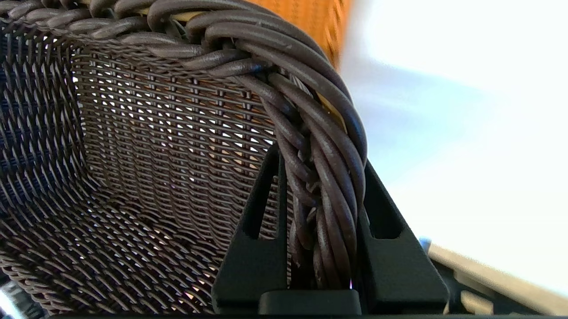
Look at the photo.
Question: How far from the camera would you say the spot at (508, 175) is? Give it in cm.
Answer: About 31.0 cm

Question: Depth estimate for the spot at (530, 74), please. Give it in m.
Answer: About 0.271 m

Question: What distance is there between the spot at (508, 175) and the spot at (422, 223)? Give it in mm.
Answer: About 114 mm

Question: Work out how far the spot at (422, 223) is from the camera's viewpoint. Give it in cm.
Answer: About 37.7 cm

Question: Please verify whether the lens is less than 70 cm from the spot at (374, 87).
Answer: Yes

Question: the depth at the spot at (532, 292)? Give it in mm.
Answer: About 329 mm

